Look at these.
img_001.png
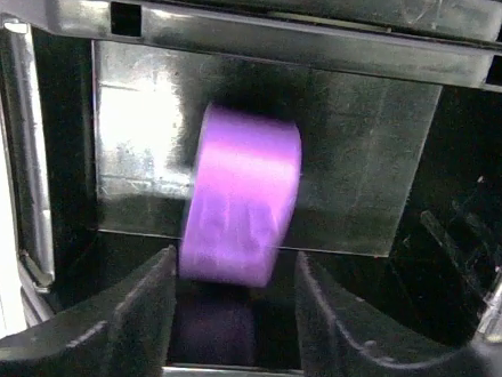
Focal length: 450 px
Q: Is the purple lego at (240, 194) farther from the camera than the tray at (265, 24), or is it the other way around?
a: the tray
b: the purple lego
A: b
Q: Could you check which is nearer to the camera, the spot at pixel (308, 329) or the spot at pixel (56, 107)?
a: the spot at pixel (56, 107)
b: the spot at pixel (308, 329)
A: b
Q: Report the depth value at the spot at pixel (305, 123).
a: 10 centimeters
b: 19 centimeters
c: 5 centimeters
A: b
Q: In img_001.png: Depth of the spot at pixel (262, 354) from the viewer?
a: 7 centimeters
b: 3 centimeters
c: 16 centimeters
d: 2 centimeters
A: c
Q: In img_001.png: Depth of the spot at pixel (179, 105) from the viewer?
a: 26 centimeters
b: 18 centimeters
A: b
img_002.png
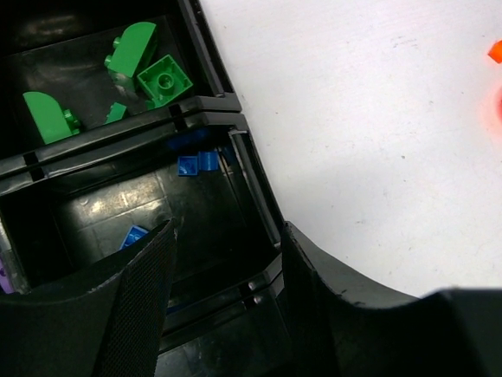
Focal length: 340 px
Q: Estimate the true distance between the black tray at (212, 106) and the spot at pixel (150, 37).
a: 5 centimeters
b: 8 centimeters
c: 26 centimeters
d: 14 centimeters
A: b
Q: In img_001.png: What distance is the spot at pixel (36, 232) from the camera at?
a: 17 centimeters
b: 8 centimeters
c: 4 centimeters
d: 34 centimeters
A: a
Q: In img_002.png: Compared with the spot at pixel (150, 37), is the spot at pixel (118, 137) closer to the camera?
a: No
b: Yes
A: b
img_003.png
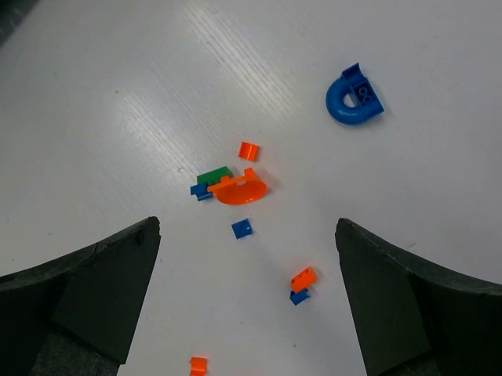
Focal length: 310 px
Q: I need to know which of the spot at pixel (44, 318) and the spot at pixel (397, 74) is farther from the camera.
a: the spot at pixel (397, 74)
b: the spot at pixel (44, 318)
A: a
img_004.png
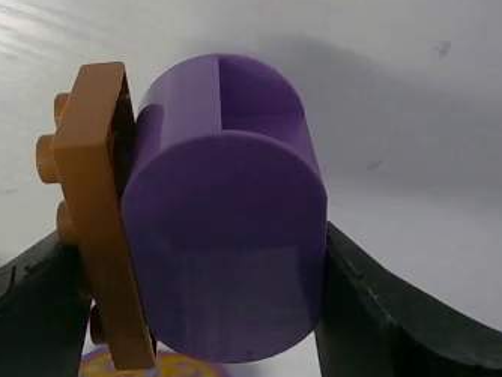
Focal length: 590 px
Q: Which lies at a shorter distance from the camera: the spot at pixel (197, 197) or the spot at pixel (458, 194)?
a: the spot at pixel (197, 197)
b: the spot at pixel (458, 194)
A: a
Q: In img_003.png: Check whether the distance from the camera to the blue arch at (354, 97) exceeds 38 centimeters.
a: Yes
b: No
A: b
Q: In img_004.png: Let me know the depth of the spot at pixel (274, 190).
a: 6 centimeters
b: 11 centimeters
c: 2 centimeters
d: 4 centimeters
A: b
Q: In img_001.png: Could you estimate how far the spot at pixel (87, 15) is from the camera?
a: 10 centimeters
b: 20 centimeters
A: a
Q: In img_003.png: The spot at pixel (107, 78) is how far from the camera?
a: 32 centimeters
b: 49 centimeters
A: a
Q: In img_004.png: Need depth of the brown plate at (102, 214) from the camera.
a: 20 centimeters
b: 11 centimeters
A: b
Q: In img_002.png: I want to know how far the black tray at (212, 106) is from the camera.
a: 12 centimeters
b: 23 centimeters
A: b
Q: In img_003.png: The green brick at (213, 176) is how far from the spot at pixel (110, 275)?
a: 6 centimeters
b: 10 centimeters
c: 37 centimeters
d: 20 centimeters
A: d
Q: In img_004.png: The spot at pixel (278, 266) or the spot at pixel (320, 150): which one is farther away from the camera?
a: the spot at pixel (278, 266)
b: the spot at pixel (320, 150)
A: b
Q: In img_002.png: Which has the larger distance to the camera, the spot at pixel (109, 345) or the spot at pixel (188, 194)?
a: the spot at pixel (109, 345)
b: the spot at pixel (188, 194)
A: b
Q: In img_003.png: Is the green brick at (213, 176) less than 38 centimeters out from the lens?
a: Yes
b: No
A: a
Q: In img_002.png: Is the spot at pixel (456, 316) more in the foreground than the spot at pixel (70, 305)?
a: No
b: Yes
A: b
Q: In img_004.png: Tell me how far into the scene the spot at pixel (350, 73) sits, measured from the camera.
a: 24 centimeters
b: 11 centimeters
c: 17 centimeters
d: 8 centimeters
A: c
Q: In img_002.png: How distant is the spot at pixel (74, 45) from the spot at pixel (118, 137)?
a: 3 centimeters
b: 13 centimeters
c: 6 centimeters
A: b
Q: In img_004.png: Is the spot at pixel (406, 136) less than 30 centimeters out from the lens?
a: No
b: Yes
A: b
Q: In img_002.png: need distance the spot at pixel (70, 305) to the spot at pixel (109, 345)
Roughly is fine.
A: 2 centimeters
